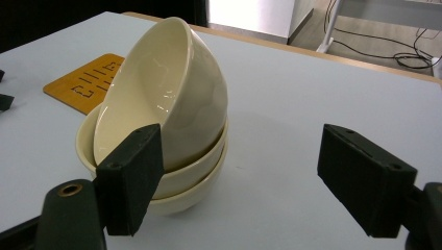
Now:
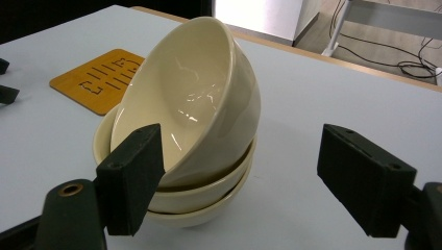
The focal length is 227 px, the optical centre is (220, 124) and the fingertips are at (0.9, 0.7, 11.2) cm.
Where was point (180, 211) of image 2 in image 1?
[157, 197]
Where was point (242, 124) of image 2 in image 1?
[206, 114]
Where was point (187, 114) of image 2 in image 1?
[166, 109]
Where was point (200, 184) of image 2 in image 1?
[170, 170]
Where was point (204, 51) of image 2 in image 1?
[178, 50]
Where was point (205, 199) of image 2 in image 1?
[178, 185]
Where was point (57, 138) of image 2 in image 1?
[51, 140]
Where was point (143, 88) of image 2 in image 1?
[125, 87]
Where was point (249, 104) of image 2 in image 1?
[212, 95]
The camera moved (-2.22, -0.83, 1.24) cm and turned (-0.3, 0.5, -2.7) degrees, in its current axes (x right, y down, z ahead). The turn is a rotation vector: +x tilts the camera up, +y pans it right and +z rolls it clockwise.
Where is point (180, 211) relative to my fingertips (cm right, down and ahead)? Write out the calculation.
Match in image 1: (157, 197)
Lens distortion: small
Corrected for the turn = (157, 197) rotated by (0.3, -0.5, 2.7) degrees = (152, 193)
Parallax in x = 152 - 180 = -28 px
Pixels from centre = 152 - 220 = -68 px
Depth = (focal length · move right - pixels from centre · move ahead) / parallax = (227 · (-2.22) - (-68) · 1.24) / (-28) = (-503.94 - (-84.32)) / (-28) = -419.62 / (-28) = 15.0 cm
Right of the camera = (x - centre x) · depth / focal length = (180 - 220) · 15.0 / 227 = -2.6 cm
Down from the camera = (y - centre y) · depth / focal length = (211 - 124) · 15.0 / 227 = 5.7 cm
From the fingertips = (right, down, depth) - fingertips = (-2.6, 5.7, 15.0) - (0.9, 0.7, 11.2) = (-3.5, 5.0, 3.8) cm
Between the fingers? no
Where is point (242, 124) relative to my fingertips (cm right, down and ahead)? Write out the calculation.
Match in image 1: (206, 114)
Lens distortion: small
Corrected for the turn = (206, 114) rotated by (0.3, -0.5, 2.7) degrees = (205, 112)
Parallax in x = 205 - 242 = -37 px
Pixels from centre = 205 - 220 = -15 px
Depth = (focal length · move right - pixels from centre · move ahead) / parallax = (227 · (-2.22) - (-15) · 1.24) / (-37) = (-503.94 - (-18.6)) / (-37) = -485.34 / (-37) = 13.1 cm
Right of the camera = (x - centre x) · depth / focal length = (242 - 220) · 13.1 / 227 = 1.3 cm
Down from the camera = (y - centre y) · depth / focal length = (124 - 124) · 13.1 / 227 = 0.0 cm
From the fingertips = (right, down, depth) - fingertips = (1.3, 0.0, 13.1) - (0.9, 0.7, 11.2) = (0.4, -0.7, 1.9) cm
Between the fingers? no
